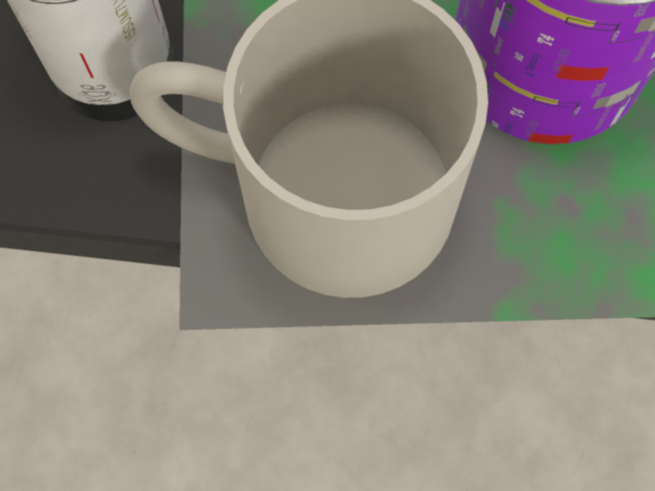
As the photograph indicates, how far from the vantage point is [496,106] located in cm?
38.8

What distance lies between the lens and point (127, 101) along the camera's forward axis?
39.7 cm

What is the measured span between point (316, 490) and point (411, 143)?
2.743 feet

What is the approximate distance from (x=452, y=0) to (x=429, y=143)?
63 mm

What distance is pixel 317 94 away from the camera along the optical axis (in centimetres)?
39.4

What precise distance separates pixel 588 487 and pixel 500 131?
0.858 metres

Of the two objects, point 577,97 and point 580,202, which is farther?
point 580,202

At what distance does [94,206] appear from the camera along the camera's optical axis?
399mm

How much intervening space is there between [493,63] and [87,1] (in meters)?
0.135

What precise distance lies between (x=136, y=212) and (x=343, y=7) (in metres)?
0.115

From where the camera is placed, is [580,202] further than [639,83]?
Yes

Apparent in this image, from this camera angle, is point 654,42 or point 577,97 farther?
point 577,97

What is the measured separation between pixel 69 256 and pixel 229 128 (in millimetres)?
986

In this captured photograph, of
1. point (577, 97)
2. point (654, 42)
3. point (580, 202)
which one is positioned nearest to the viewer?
point (654, 42)

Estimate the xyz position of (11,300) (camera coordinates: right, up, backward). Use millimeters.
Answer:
(-363, -64, -1244)

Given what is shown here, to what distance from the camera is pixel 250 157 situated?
31.1cm

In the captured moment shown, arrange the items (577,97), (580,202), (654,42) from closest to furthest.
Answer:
(654,42), (577,97), (580,202)

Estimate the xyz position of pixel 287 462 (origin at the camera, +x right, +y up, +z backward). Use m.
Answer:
(-0.044, -0.239, -1.188)

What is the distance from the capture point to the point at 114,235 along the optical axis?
1.300ft

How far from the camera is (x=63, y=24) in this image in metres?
0.338

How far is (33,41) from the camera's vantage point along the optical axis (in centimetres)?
36.3

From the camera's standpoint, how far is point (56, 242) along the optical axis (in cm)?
40.7

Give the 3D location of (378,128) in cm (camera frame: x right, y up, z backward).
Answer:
(1.9, 4.3, -40.3)
